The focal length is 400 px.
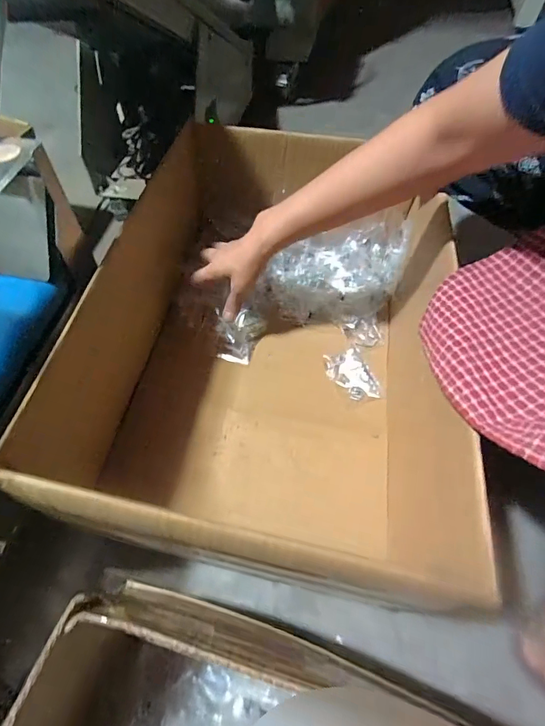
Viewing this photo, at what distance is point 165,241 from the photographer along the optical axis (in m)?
0.646

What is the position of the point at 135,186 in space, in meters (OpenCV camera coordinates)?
(-0.293, -0.376, 0.798)

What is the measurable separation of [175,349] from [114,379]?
0.101 m

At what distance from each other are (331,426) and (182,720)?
1.139ft

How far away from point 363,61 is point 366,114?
0.515 feet

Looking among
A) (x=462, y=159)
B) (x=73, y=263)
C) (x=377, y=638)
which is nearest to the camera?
(x=462, y=159)

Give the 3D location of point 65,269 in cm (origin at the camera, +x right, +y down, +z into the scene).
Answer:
(-21.2, -9.6, 38.3)

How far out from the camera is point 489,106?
12.19 inches

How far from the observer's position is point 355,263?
68.0 centimetres

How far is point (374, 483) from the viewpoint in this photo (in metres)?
0.536

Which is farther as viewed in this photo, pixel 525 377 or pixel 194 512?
pixel 194 512

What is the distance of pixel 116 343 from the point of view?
1.851 ft

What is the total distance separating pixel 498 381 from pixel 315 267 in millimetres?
378

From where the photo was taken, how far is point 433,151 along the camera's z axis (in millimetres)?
345

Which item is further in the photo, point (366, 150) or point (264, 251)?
point (264, 251)

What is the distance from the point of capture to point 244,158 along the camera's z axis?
2.026 ft

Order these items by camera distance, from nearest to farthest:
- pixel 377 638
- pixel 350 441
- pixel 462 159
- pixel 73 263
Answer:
pixel 462 159, pixel 73 263, pixel 377 638, pixel 350 441

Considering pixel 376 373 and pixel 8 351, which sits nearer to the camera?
pixel 8 351

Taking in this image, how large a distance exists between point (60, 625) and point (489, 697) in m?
0.427

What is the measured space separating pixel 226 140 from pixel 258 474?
1.629 ft

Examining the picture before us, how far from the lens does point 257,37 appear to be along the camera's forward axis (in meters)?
0.976

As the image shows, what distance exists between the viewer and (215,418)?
22.26 inches

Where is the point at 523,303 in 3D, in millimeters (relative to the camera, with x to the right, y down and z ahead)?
(236, -58, 401)
